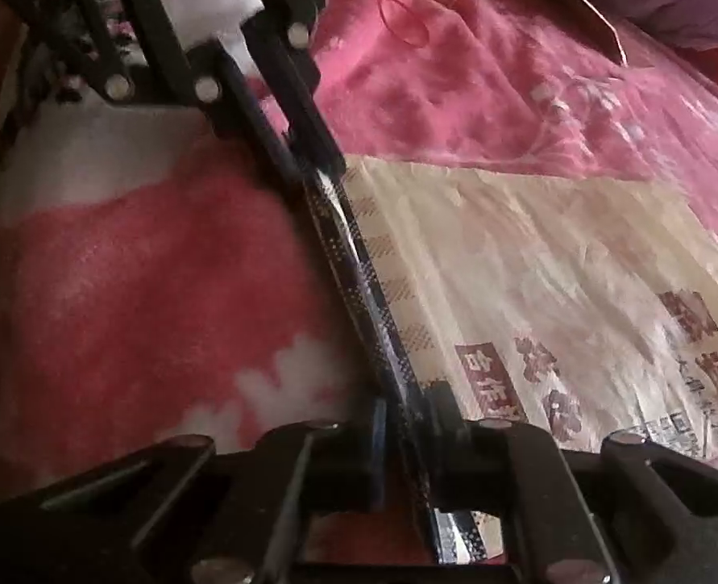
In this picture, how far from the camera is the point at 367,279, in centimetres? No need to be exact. 18 centimetres
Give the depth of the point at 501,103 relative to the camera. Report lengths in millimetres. 336 millimetres
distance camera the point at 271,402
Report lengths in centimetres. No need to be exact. 15 centimetres
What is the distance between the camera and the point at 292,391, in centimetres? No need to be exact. 16 centimetres
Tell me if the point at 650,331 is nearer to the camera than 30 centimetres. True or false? true
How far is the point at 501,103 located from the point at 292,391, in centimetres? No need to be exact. 25 centimetres
